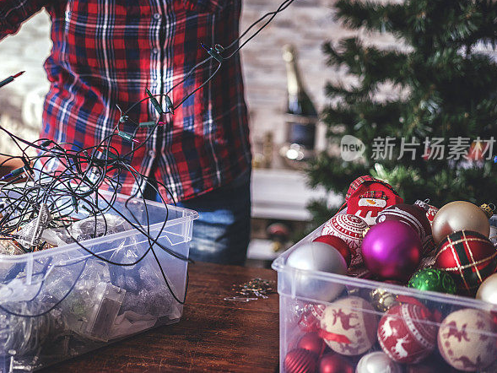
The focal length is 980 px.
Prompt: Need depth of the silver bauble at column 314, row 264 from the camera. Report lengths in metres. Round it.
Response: 1.3 m

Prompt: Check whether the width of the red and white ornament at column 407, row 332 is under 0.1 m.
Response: Yes

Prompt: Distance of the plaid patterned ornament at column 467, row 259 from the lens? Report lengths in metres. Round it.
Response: 1.3 m

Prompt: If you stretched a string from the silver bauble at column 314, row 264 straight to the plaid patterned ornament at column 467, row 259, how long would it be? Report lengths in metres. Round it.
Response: 0.2 m

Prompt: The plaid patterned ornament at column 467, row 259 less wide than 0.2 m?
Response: Yes

